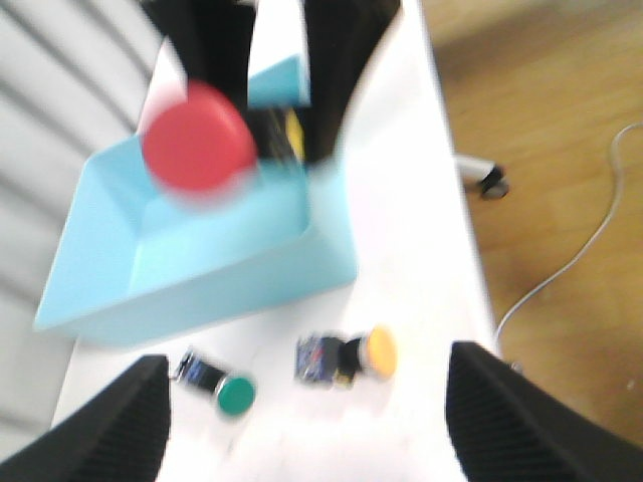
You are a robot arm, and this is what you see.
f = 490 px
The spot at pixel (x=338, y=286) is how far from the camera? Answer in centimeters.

approx. 43.9cm

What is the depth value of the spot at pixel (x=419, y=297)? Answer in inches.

approx. 15.8in

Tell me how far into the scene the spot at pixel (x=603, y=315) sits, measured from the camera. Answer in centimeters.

approx. 99.1cm

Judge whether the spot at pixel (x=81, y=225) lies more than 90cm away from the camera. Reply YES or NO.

NO

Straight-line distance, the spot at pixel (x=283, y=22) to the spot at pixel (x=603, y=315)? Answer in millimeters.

approx. 829mm

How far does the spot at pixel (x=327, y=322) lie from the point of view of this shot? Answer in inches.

approx. 16.9in

